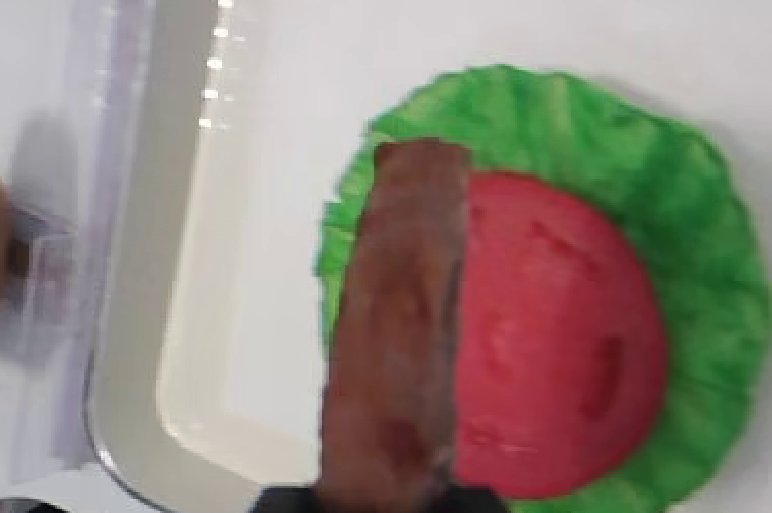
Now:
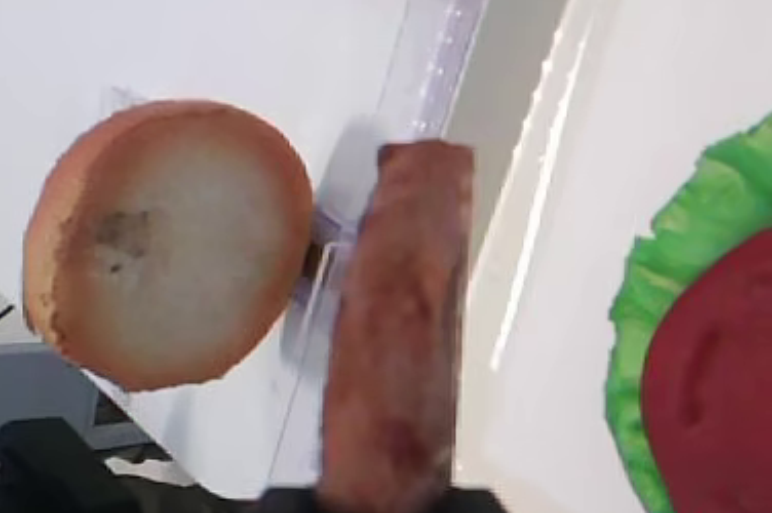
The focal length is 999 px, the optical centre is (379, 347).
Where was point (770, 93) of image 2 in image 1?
[412, 62]
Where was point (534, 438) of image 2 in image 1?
[262, 387]
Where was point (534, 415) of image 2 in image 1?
[258, 368]
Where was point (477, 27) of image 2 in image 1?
[150, 25]
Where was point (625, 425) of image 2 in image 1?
hidden
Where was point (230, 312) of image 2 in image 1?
out of view
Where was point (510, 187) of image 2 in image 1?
[202, 167]
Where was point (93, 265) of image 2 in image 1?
out of view
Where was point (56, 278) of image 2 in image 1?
out of view
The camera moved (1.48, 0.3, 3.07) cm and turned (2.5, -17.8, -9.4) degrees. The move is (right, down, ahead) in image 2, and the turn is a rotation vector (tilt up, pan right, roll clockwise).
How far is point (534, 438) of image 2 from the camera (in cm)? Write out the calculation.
In image 1: (262, 387)
Lens distortion: small
Without the rotation = (262, 387) rotated by (-2.5, 17.8, 9.4) degrees = (565, 438)
Disparity in x = 565 - 534 = 31 px
Pixels from centre = 565 - 379 = 186 px
Depth = (focal length × move right - pixels from centre × move ahead) / disparity = (999 × 1.48 - 186 × 3.07) / 31 = (1478.52 - 571.02) / 31 = 907.5 / 31 = 29.3 cm
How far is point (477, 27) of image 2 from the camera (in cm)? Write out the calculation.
In image 1: (150, 25)
Lens distortion: small
Without the rotation = (150, 25) rotated by (-2.5, 17.8, 9.4) degrees = (515, 70)
Disparity in y = 70 - 27 = 43 px
Pixels from centre = 70 - 347 = -277 px
Depth = (focal length × move down - pixels from centre × move ahead) / disparity = (999 × 0.3 - (-277) × 3.07) / 43 = (299.7 - (-850.39)) / 43 = 1150.09 / 43 = 26.7 cm
